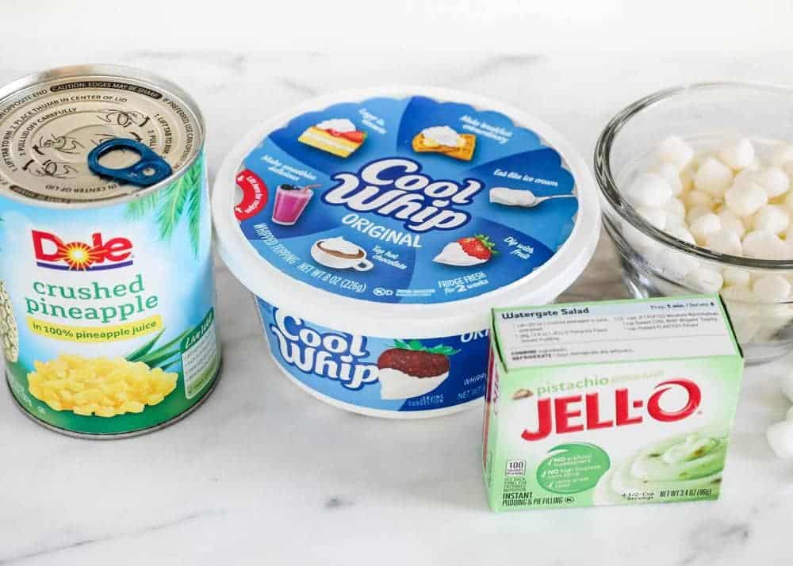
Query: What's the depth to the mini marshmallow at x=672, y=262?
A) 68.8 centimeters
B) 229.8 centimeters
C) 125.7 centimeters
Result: A
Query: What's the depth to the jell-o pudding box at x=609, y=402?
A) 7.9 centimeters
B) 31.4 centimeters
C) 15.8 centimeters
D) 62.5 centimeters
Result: D
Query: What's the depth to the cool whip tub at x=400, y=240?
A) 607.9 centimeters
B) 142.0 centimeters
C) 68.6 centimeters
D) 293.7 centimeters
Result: C
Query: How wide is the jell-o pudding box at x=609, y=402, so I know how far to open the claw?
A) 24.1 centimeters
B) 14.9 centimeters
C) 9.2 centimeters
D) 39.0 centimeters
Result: C
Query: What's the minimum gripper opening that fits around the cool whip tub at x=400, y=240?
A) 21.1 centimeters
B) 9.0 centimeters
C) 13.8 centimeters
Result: C
